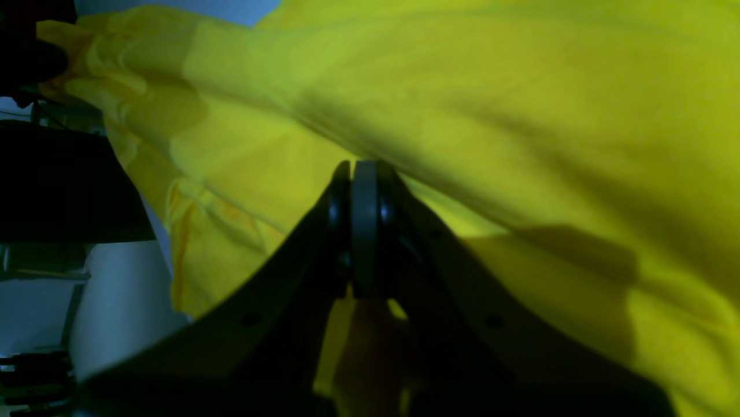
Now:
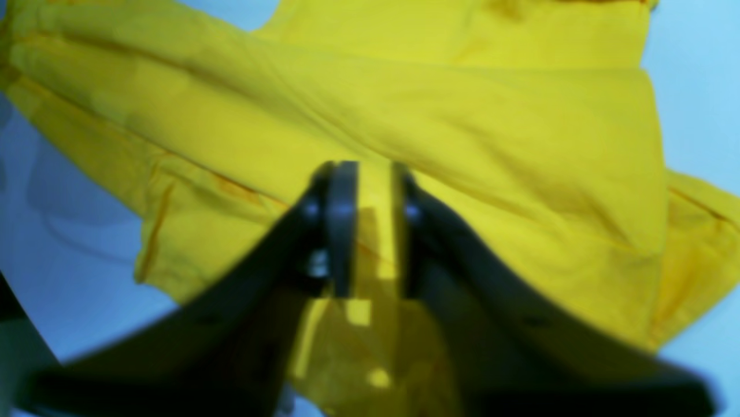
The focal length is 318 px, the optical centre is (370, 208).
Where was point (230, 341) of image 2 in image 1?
on the gripper
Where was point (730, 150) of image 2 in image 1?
out of view
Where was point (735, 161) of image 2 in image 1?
out of view
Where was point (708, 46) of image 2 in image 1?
out of view
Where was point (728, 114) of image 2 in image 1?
out of view
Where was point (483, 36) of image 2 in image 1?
out of view
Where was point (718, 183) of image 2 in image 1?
out of view
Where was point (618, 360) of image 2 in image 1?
on the gripper
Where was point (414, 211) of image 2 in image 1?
on the gripper
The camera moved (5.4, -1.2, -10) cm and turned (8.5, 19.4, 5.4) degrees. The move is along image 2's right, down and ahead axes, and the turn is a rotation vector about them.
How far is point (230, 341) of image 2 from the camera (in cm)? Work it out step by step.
In image 1: it moves with the camera, so can't triangulate
Estimated depth ≈ 5.4 cm
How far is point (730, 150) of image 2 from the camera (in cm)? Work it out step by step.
In image 1: out of view, so can't triangulate
Estimated depth ≈ 12.5 cm
